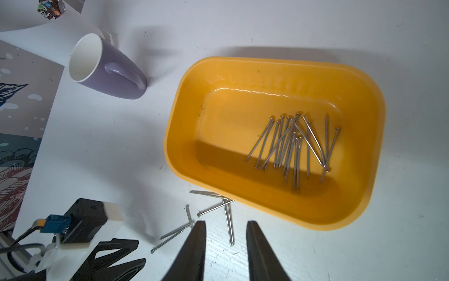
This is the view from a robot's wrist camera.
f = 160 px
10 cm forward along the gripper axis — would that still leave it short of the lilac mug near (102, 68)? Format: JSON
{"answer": true}

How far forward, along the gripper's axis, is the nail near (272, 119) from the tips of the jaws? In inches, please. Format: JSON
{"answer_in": 6.6}

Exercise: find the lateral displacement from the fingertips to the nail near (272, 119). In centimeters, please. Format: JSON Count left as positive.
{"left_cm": -7.0}

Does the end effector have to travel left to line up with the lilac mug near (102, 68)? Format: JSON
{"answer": true}

